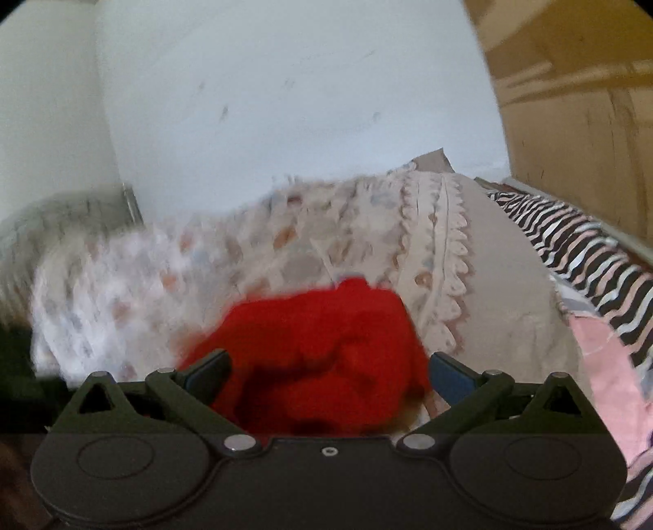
Along the camera's viewing axis, pixel (492, 277) is 0.348 m out.
Pixel (145, 184) lies at roughly 1.730 m from the camera.
Of the pair pixel (254, 108) and pixel (320, 46), the one farther out is pixel (254, 108).
